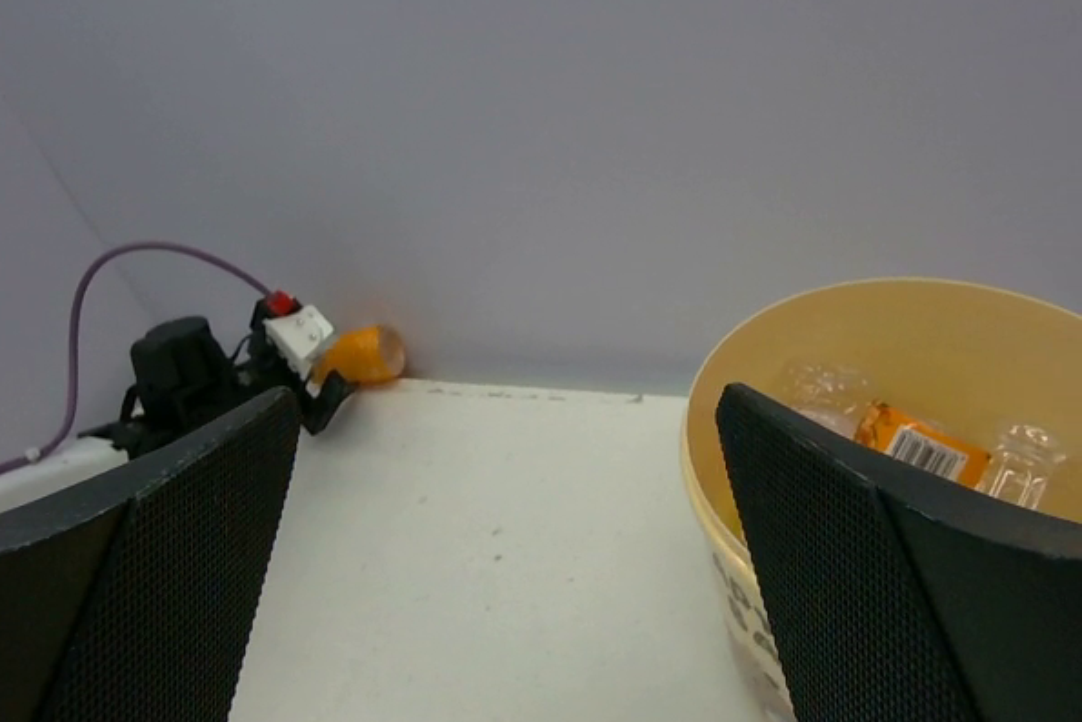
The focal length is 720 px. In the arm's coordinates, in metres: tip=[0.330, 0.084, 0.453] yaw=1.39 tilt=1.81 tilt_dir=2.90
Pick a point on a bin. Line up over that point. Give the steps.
Bin: pixel (955, 337)
Where the gripper would land: below the image
Error right in the image ≈ 0.219 m
Error up in the image ≈ 0.226 m
Image right, in the arm's axes = (cos(yaw), sin(yaw)) = (cos(1.39), sin(1.39)) = (0.180, 0.984)
Image up, in the arm's axes = (-sin(yaw), cos(yaw)) = (-0.984, 0.180)
Move = error right × image right + error up × image up = 0.219 × (0.180, 0.984) + 0.226 × (-0.984, 0.180) = (-0.183, 0.256) m
Goal = tip + move = (0.330, 0.084) + (-0.183, 0.256) = (0.147, 0.340) m
Distance to move = √((-0.183)² + 0.256²) = 0.315 m
Lined up to begin with (within 0.02 m)? 0.315 ≥ 0.02, so no
